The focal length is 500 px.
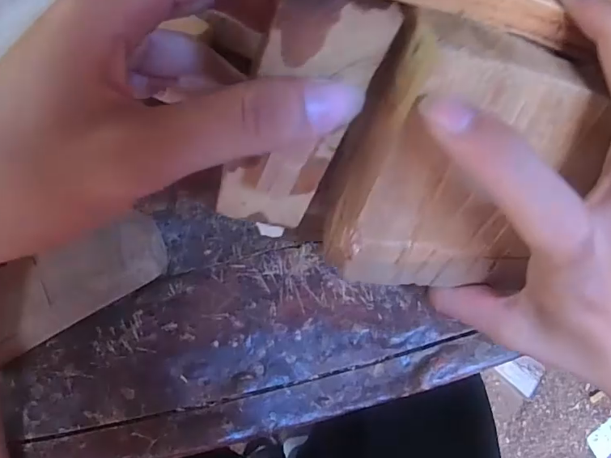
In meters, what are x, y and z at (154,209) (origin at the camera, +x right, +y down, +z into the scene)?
(-0.080, -0.011, 0.257)

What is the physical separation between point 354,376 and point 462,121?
15.9 centimetres

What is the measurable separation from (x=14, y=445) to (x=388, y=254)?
0.205 metres

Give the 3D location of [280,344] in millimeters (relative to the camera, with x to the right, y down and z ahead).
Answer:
(-12, 56, 239)

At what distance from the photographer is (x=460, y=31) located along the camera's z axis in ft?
0.417

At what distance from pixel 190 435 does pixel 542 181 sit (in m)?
0.188

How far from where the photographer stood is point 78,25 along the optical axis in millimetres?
116

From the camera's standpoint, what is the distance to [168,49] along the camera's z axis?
0.176m

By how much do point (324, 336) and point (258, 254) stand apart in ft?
0.173

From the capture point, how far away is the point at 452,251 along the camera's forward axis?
196 mm

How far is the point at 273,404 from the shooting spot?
0.233 metres

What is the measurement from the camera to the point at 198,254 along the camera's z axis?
255 millimetres

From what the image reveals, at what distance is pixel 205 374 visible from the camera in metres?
0.230

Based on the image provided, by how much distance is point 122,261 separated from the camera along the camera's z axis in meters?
0.218

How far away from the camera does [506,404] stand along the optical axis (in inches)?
41.22

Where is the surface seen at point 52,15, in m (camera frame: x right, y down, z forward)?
(-0.070, -0.061, 0.117)
